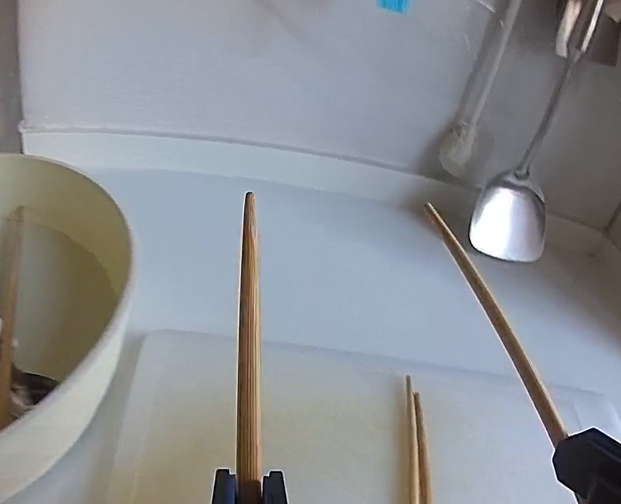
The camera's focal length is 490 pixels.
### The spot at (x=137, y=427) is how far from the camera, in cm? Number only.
24.6

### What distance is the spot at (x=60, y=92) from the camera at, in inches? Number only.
17.5

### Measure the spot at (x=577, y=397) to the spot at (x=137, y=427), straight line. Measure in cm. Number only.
34.6

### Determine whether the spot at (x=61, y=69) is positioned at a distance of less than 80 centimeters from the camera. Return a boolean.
true

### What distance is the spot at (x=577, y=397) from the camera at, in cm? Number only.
35.9

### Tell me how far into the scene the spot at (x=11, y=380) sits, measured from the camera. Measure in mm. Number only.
218

